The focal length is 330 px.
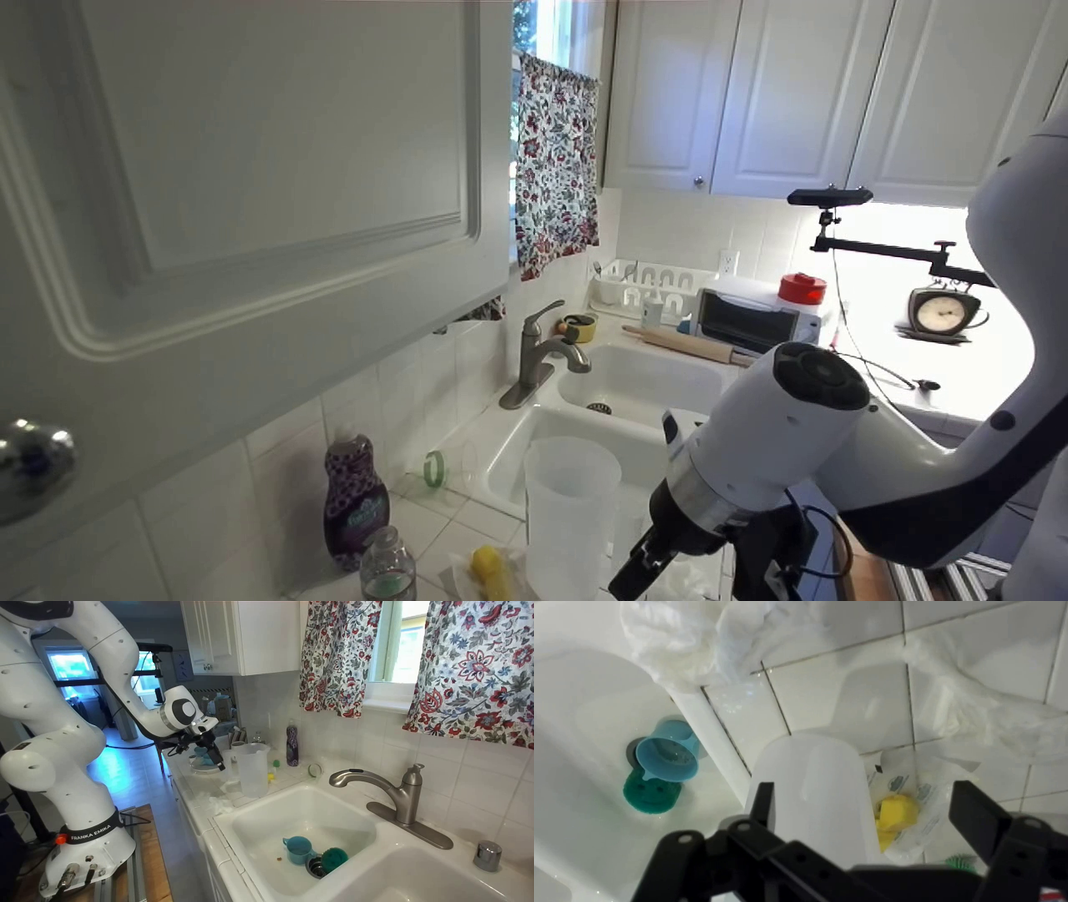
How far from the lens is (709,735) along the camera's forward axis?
1.049 ft

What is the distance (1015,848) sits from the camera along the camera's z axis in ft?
0.30

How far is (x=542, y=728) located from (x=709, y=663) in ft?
1.57

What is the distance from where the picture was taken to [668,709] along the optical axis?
54.9 cm

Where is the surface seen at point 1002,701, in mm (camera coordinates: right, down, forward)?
(173, -43, 283)

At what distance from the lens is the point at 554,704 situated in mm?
538

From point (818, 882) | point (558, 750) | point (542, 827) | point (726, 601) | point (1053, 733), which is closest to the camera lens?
point (818, 882)

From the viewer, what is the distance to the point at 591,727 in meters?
0.57

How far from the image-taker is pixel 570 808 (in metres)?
0.59

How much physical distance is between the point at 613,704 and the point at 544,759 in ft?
0.53

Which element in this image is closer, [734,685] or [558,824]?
[734,685]

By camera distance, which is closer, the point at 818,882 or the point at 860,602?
the point at 818,882

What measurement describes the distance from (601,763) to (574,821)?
0.11 metres

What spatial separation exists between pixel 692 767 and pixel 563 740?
9.42 inches

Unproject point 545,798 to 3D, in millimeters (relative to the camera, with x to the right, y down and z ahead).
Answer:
(-428, 80, 553)

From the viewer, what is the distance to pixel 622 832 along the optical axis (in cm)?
68.1

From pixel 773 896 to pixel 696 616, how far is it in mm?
195

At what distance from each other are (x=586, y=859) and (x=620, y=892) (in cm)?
9.1

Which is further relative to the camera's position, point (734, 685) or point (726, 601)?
point (734, 685)

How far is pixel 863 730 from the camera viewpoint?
0.31 m

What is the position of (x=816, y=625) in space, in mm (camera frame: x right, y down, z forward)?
(12, -94, 245)

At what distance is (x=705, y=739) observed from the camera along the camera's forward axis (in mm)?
324

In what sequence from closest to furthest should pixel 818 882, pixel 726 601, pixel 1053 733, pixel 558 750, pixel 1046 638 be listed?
pixel 818 882
pixel 726 601
pixel 1046 638
pixel 1053 733
pixel 558 750
